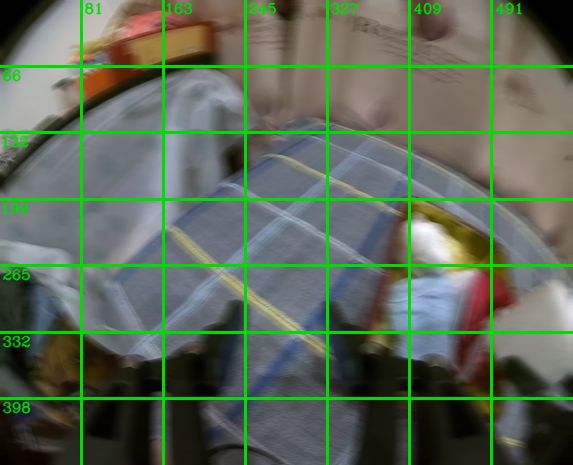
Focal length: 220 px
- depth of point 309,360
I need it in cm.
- 16.6 cm or so.
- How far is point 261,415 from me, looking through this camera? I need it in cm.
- It's roughly 13.2 cm from the lens.
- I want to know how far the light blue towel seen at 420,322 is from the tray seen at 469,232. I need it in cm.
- My estimate is 16.3 cm.
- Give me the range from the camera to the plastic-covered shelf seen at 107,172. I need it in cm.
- Roughly 44.0 cm.
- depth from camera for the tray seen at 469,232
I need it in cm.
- Close to 22.2 cm.
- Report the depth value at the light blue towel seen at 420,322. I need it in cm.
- Depth: 16.0 cm.
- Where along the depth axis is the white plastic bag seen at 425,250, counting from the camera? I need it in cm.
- I'd estimate 18.3 cm.
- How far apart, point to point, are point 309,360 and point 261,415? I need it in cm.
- ~6.5 cm
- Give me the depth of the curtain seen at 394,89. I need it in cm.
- About 36.4 cm from the camera.
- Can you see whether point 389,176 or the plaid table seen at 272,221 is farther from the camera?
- I think point 389,176.
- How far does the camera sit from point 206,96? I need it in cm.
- Looks like 57.4 cm.
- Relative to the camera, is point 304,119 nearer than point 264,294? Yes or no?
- no
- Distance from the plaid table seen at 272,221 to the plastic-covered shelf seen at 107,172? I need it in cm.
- ~52.6 cm
